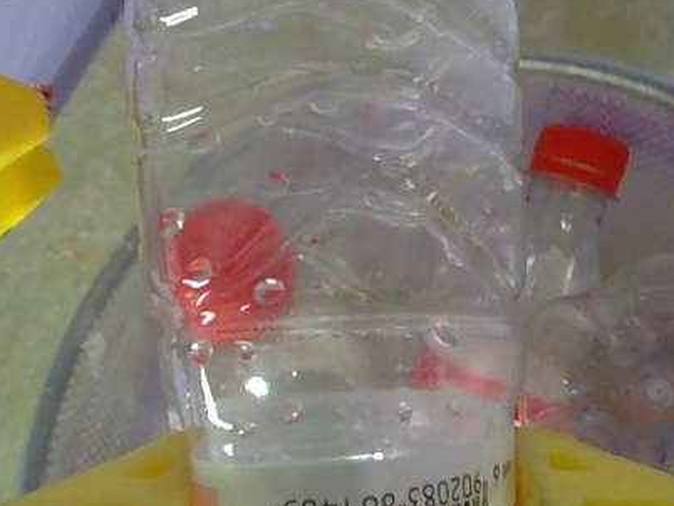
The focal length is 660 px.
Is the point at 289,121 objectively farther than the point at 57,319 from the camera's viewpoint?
No

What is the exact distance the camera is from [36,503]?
7.4cm

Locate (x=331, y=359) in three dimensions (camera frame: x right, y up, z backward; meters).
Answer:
(-0.001, -0.011, -0.069)

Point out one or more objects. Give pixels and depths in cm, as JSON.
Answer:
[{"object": "bottle", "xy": [327, 139], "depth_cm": 7.6}]

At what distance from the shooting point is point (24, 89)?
0.19 metres

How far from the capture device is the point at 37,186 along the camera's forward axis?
27.5cm

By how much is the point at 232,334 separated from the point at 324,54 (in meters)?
0.04

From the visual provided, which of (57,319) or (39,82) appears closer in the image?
(57,319)

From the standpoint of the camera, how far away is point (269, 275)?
2.82 inches

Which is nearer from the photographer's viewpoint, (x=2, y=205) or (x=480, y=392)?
(x=480, y=392)

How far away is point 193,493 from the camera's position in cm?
7.5

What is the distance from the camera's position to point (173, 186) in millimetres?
78

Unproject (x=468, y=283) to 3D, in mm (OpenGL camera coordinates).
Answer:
(15, -4, -76)

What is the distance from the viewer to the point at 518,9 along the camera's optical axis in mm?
569

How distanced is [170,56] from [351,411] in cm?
5.0

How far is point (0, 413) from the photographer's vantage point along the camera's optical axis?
61.8 centimetres

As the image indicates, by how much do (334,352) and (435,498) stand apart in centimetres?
1.8
